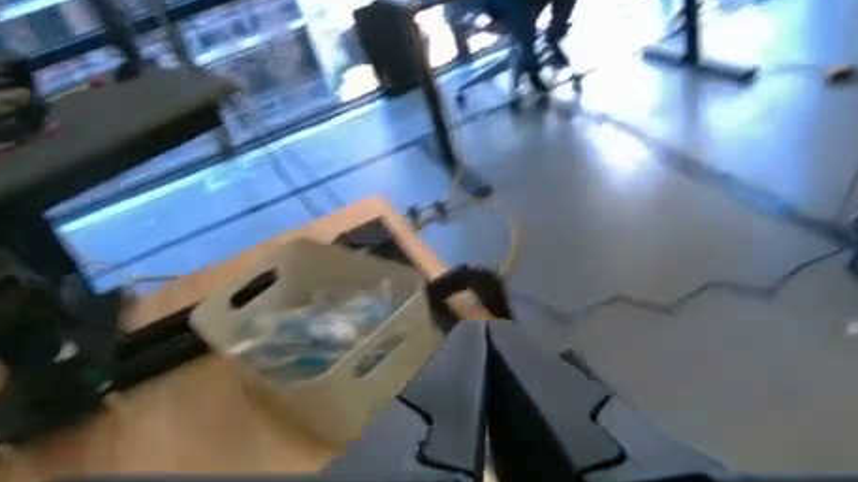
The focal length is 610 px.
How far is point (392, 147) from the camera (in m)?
3.179
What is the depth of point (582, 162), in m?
2.539
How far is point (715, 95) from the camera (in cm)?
272.6
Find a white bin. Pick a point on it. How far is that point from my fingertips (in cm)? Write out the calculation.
Where the fingertips would meet: pixel (491, 340), depth ~ 10.9 cm
White bin: pixel (335, 400), depth ~ 44.8 cm
Forward = object depth - fingertip depth = 44.8 - 10.9 = 33.9 cm
Right of the fingertips ~ -8.2 cm
Down from the fingertips ~ 10.2 cm
Distance = sqrt(forward**2 + right**2 + down**2) = sqrt(33.9**2 + (-8.2)**2 + 10.2**2) = 36.3 cm
